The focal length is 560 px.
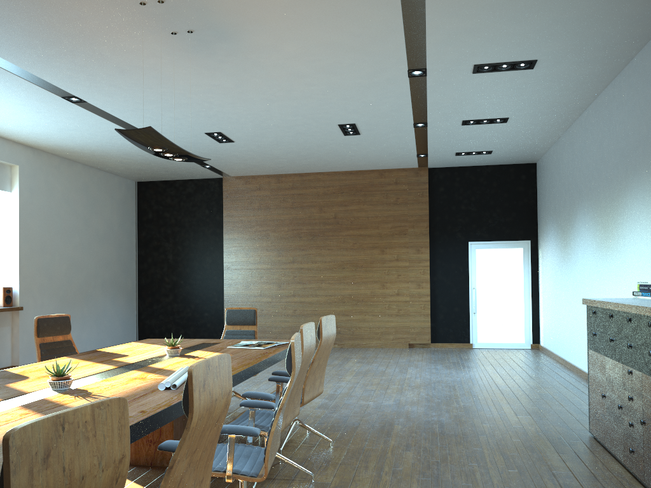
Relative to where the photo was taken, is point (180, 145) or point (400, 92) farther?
point (180, 145)

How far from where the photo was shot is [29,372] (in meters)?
4.03

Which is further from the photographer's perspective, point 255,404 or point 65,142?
point 65,142

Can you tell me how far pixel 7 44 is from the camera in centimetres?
538

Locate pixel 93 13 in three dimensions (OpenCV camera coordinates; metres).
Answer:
(-1.96, -2.18, 4.77)

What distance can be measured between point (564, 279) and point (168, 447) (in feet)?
26.2

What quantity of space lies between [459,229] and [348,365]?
13.1 ft

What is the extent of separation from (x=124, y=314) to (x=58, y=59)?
7429 mm

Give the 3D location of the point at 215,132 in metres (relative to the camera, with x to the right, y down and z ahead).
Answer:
(-1.68, -2.11, 8.64)

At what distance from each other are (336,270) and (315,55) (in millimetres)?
6511

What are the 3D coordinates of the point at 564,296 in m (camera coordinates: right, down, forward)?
(3.85, 0.43, 9.07)

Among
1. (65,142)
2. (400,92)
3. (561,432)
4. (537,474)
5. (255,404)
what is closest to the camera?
(255,404)

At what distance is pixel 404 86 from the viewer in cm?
667

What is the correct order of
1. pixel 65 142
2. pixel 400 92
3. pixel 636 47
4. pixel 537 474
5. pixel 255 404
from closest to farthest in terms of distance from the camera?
pixel 255 404
pixel 537 474
pixel 636 47
pixel 400 92
pixel 65 142

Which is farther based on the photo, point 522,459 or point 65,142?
point 65,142

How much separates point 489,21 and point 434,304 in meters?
7.21

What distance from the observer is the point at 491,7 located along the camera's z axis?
15.6 feet

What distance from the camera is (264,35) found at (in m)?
5.24

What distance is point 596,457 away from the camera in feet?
14.6

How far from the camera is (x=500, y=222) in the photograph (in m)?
11.4

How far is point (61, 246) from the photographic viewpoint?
10.2m

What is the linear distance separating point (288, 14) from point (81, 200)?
24.4 ft

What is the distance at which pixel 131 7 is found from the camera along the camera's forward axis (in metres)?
4.68
